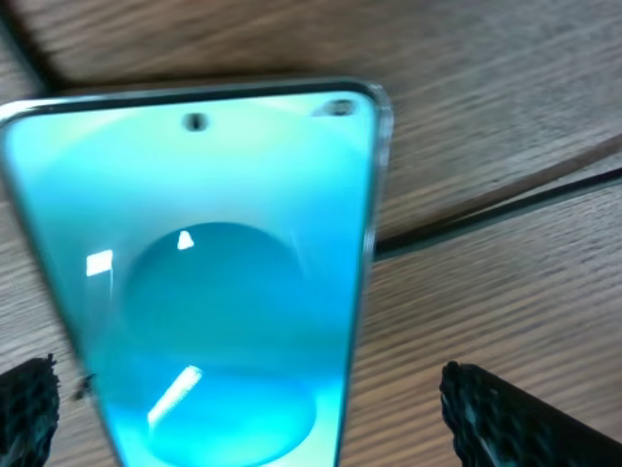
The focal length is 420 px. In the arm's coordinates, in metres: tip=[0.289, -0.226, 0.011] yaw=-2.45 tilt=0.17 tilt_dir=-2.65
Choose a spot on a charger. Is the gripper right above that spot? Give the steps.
Charger: pixel (569, 191)
Where the gripper would land: (248, 351)
Gap right in the picture ≈ 0.093 m
Gap up in the picture ≈ 0.032 m
Picture right, in the arm's axes = (cos(yaw), sin(yaw)) = (cos(-2.45), sin(-2.45)) = (-0.770, -0.638)
Picture up, in the arm's axes = (-sin(yaw), cos(yaw)) = (0.638, -0.770)
Move = gap right × picture right + gap up × picture up = 0.093 × (-0.770, -0.638) + 0.032 × (0.638, -0.770) = (-0.051, -0.084) m
Target = tip + move = (0.289, -0.226) + (-0.051, -0.084) = (0.238, -0.310) m
Length of the move = √((-0.051)² + (-0.084)²) = 0.098 m
Lined up (within 0.02 m)? 0.098 ≥ 0.02, so no
